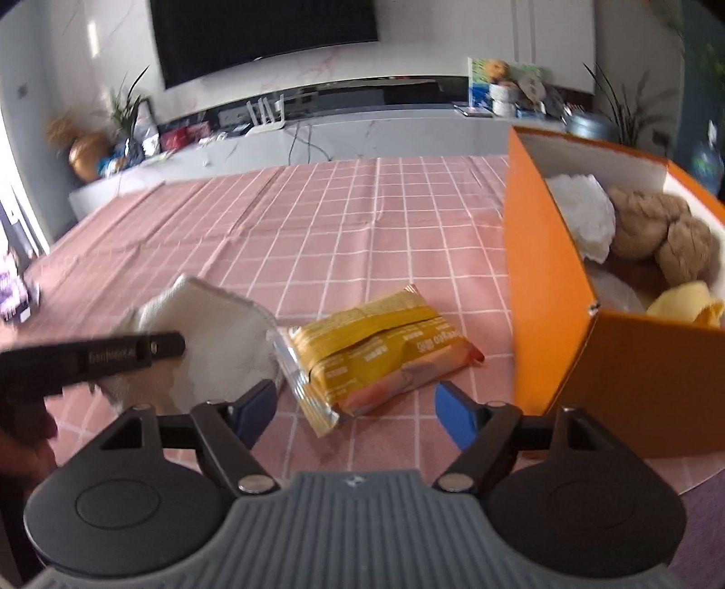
(1) Which is nearer to us in this shot, the surface at <316, 67> or the snack packet at <376, 345>?
Solution: the snack packet at <376, 345>
(2) What depth would a depth sensor at the camera report for the orange box at <635, 371>?
Solution: 10.4 centimeters
(3) how far is the snack packet at <376, 345> from the surface at <560, 127> in real life
Solution: 165.6 centimeters
(4) The surface at <471, 327> and the surface at <470, 95>: how much farther off is the second one?
Solution: 117.8 centimeters
(5) Figure out whether the surface at <560, 127> or the surface at <502, 331> is nearer the camera.
Solution: the surface at <502, 331>
(6) Which lies at a shorter distance from the camera: the surface at <91, 155> or the surface at <279, 22>?
Solution: the surface at <279, 22>
(7) Between the orange box at <635, 371> and the surface at <471, 327>, what's the distance?
Solution: 14.7 centimeters
